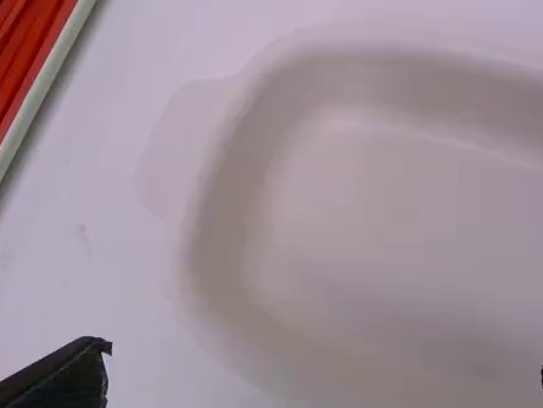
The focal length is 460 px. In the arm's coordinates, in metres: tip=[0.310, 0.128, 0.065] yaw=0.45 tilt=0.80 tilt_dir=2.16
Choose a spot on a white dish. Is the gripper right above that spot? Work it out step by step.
White dish: at (418, 63)
Where the gripper would land: (364, 358)
Offset right in the image: about 0.029 m
Offset up in the image: about 0.115 m
Image right, in the arm's axes = (cos(yaw), sin(yaw)) = (cos(0.45), sin(0.45)) = (0.900, 0.435)
Image up, in the arm's axes = (-sin(yaw), cos(yaw)) = (-0.435, 0.900)
Move = offset right * image right + offset up * image up = 0.029 * (0.900, 0.435) + 0.115 * (-0.435, 0.900) = (-0.024, 0.116) m
New position = tip + move = (0.310, 0.128) + (-0.024, 0.116) = (0.286, 0.244) m
Distance to move = sqrt((-0.024)^2 + 0.116^2) = 0.118 m
Lined up (within 0.02 m)? 0.118 >= 0.02, so no
